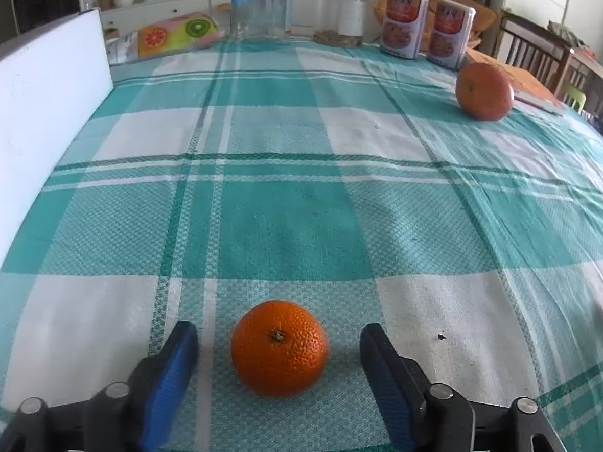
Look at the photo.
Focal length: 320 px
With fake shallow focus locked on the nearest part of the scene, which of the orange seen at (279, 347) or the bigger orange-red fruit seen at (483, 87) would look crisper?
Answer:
the orange
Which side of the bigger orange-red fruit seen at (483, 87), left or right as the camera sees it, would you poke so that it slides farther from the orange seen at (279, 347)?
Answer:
left
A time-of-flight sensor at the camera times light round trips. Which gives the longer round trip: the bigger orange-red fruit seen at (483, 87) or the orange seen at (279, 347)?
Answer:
the bigger orange-red fruit
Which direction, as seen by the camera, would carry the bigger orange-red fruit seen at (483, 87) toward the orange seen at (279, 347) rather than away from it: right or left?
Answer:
left
